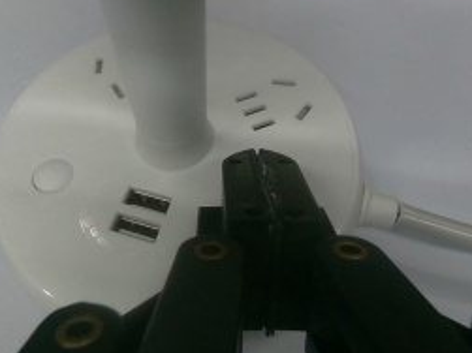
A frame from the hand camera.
Report the depth value at the round button.
about 12.4 cm
How much is the width of the round button?
about 1.2 cm
